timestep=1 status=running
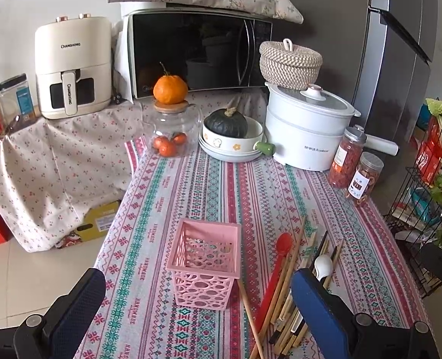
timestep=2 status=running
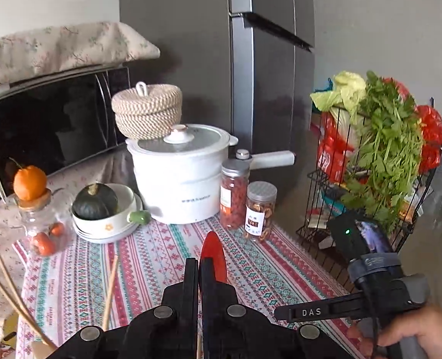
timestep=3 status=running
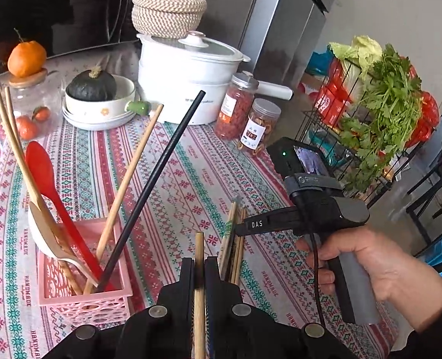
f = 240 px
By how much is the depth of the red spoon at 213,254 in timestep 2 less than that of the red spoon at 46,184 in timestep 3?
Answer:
0.023 m.
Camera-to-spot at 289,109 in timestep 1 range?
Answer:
~0.520 m.
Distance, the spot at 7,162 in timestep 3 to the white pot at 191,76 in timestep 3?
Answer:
~0.400 m.
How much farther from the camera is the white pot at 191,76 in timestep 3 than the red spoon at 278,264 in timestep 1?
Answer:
0.085 m.
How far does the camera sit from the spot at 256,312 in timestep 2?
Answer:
~0.075 m.
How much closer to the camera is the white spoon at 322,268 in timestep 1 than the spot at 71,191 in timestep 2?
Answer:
0.281 m.
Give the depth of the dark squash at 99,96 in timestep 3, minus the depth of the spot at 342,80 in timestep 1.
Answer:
-0.313 m.
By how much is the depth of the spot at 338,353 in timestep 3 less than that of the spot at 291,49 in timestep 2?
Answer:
0.833 m.
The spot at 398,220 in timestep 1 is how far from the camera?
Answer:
~0.561 m.
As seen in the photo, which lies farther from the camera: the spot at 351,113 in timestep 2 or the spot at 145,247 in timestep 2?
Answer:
The spot at 145,247 in timestep 2.
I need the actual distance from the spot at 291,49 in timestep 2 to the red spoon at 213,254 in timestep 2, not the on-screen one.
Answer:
~1.022 m.
